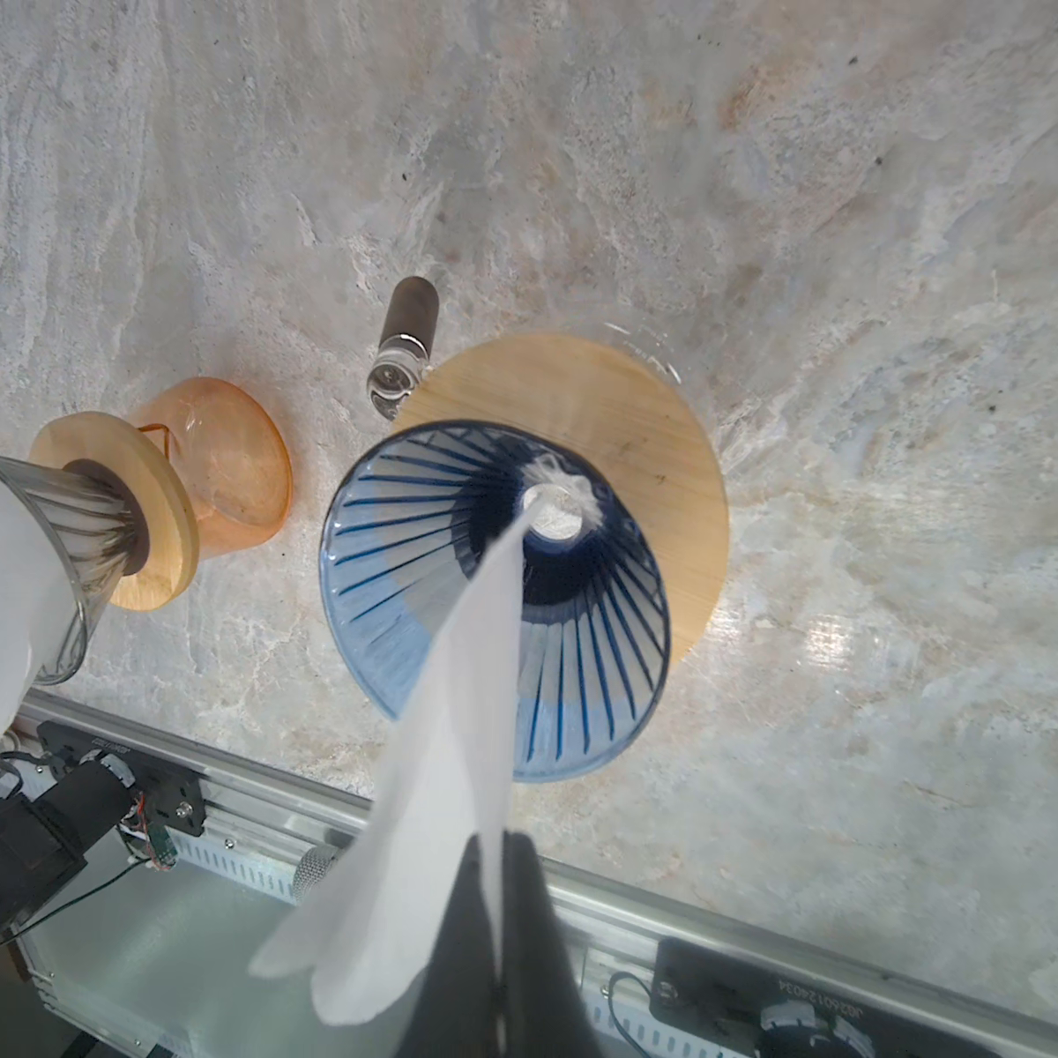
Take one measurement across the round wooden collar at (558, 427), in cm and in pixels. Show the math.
True span ≈ 10.0 cm
Edges: (465, 351), (727, 565)
Apparent span = √((727 - 465)² + (565 - 351)²) = 338 px
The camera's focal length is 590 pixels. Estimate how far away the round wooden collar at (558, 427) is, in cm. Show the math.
Depth = focal length · true span / apparent span = 590 · 10.0 / 338 = 17.5 cm
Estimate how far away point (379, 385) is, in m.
0.21
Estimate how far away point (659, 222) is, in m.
0.26
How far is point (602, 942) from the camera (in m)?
0.42
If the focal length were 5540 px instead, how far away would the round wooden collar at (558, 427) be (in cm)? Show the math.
Depth = focal length · true span / apparent span = 5540 · 10.0 / 338 = 163.9 cm
